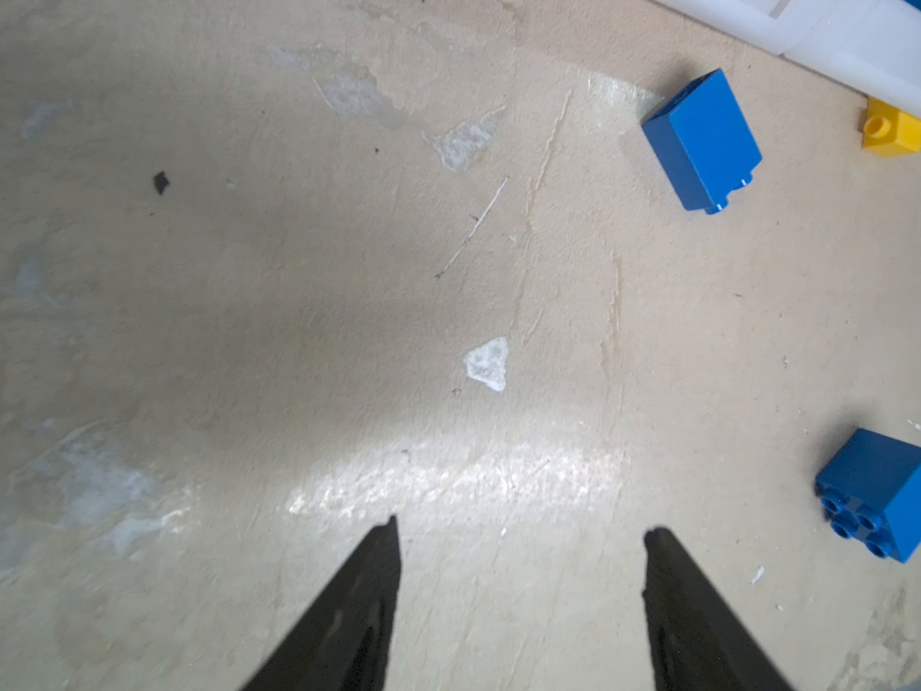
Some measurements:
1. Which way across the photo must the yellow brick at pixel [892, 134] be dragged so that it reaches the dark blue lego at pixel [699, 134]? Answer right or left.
left
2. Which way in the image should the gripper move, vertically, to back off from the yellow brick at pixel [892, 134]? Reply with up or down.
down
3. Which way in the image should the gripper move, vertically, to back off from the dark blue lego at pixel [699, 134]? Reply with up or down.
down
